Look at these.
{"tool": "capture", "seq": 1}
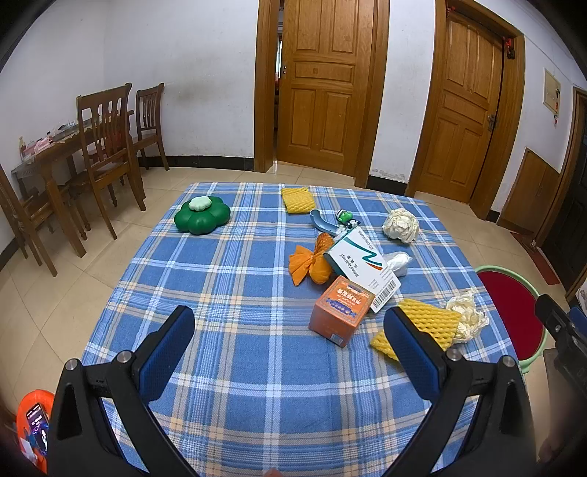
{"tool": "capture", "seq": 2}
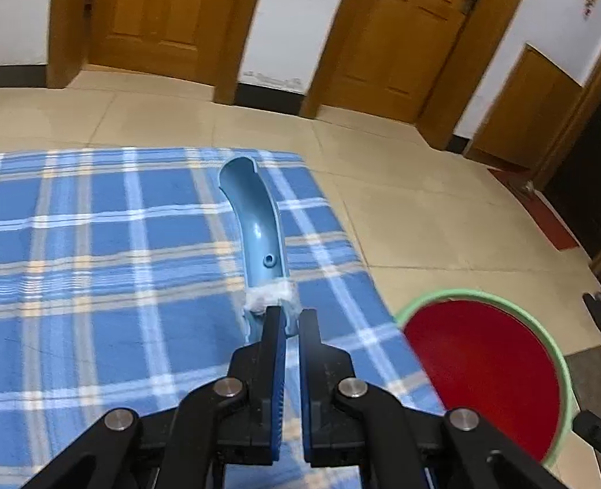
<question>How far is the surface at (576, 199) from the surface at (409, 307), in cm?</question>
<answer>About 255.9 cm.</answer>
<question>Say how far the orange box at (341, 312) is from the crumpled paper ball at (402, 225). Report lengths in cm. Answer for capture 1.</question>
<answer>About 20.2 cm.</answer>
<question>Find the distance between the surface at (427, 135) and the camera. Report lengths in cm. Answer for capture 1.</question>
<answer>About 138.9 cm.</answer>
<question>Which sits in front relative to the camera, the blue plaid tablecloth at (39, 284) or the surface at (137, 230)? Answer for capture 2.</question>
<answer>The blue plaid tablecloth at (39, 284).</answer>
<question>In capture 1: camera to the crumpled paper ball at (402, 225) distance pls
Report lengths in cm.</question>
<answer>About 32.0 cm.</answer>
